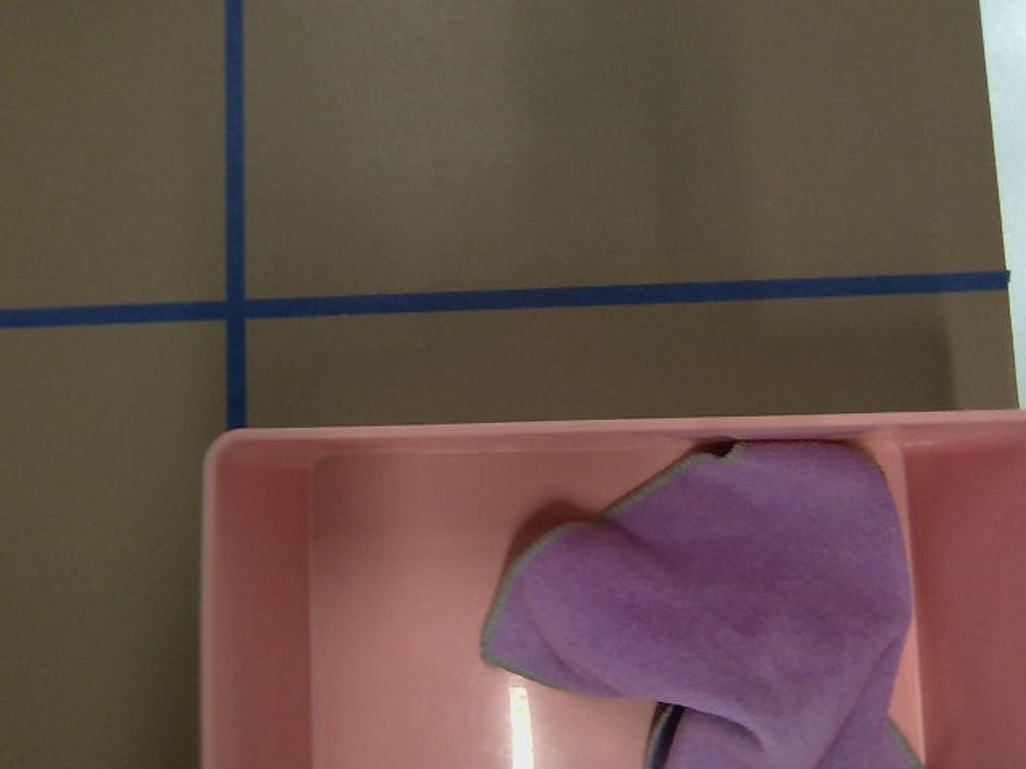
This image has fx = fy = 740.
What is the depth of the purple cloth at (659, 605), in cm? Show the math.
Actual span ≈ 20.2 cm
Endpoints: (496, 605), (909, 605)
Span in pixels = 909 − 496 = 413 px
Distance from the camera = focal length × actual span / span in pixels = 740 × 20.2 / 413 = 36.2 cm
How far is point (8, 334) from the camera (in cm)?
39.3
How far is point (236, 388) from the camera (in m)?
0.388
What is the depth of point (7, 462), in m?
0.387
